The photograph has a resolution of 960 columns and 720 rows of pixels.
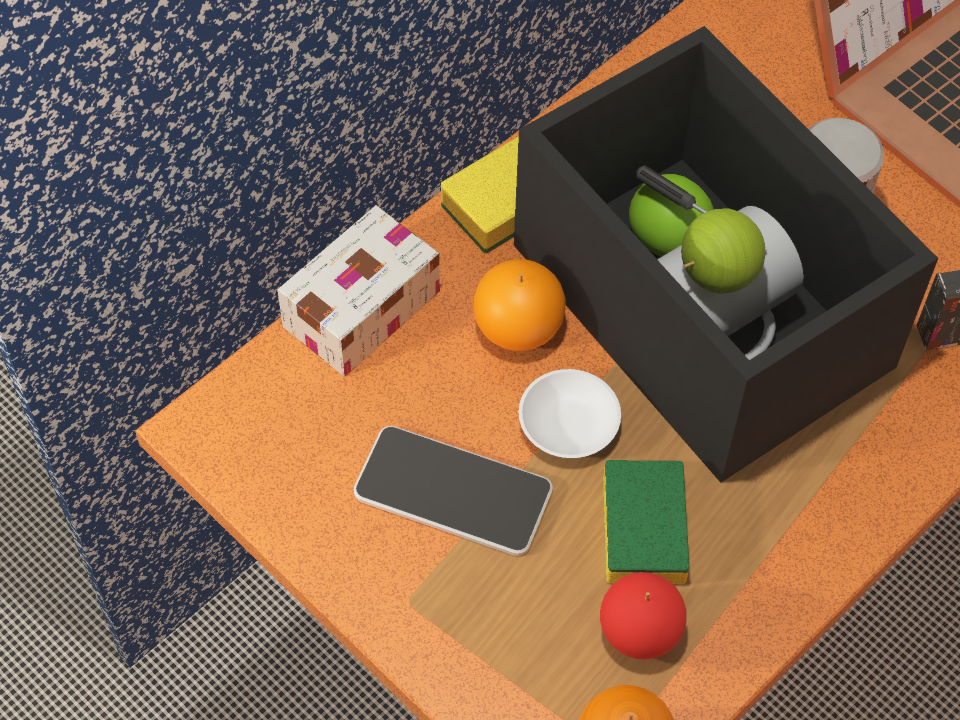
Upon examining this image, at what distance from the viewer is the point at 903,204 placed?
175.5 cm

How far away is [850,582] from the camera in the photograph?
1.553 metres

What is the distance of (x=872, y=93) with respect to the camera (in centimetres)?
180.9

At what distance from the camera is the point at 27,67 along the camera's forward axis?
1.522 meters

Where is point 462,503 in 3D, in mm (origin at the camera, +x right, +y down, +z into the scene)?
(-15, 120, 1577)

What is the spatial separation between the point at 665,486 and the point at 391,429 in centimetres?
24.0

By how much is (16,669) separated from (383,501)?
3.352 ft

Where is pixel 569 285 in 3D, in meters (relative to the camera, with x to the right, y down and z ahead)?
(0.079, -0.066, 1.661)

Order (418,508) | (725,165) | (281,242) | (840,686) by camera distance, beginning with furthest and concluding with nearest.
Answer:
(840,686)
(281,242)
(725,165)
(418,508)

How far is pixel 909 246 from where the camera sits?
152.2 cm

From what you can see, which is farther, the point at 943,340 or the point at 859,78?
the point at 859,78

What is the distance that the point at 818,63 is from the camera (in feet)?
6.048

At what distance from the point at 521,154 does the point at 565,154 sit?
0.049 metres

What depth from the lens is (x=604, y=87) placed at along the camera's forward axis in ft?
5.266

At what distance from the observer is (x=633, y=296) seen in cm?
155.6

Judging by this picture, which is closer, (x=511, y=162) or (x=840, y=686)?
(x=511, y=162)

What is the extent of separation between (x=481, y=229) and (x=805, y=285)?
0.296 metres
